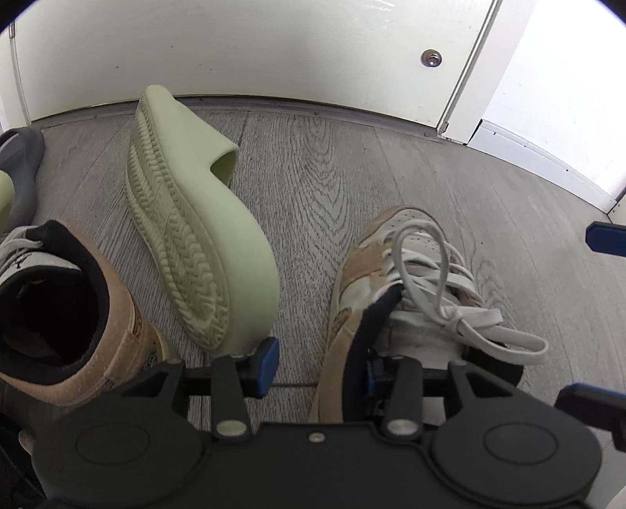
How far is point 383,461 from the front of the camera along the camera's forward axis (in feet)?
0.168

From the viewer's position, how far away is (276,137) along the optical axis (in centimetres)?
35.4

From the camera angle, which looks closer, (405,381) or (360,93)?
(405,381)

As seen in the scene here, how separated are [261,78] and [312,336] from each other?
379 millimetres

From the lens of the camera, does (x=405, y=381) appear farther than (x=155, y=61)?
No

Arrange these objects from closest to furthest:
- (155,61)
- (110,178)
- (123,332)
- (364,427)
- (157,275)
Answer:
(364,427)
(123,332)
(157,275)
(110,178)
(155,61)

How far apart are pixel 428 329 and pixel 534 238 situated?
0.365 metres

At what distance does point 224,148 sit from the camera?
20.0 centimetres

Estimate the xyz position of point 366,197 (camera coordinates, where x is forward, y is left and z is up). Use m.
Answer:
(0.316, -0.056, 0.083)

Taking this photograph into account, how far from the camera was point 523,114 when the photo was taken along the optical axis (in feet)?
1.297

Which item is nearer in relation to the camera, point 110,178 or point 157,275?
point 157,275

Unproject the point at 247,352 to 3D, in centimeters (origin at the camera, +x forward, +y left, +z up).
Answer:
(15.5, 4.0, -4.6)

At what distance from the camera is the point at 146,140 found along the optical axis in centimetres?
18.0

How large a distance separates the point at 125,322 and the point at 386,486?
128 millimetres

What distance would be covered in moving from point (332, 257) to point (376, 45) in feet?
1.089

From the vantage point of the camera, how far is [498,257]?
0.307 meters

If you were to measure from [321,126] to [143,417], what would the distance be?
424 mm

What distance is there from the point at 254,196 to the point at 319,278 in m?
0.114

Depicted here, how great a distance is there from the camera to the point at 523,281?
11.59 inches

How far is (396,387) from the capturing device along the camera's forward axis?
0.080 metres

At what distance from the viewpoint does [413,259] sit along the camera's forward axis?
0.536 feet

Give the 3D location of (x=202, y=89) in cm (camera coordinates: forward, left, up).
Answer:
(36.0, 18.0, 28.4)

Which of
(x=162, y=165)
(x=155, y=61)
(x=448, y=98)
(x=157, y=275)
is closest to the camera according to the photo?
(x=162, y=165)
